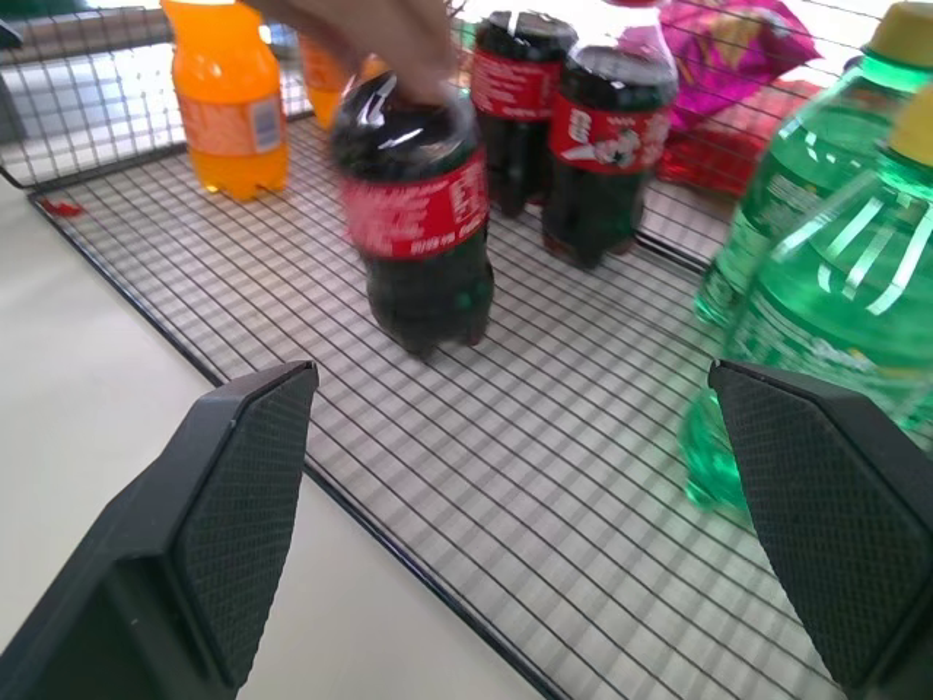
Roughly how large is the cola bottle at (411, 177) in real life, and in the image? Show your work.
Real size ≈ 12.3 cm
Edge pixels: (386, 71), (452, 342)
Size in the image = sqrt((452 - 386)^2 + (342 - 71)^2) = 279 px
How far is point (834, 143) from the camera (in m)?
0.233
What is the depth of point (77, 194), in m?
0.386
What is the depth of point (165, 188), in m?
0.401
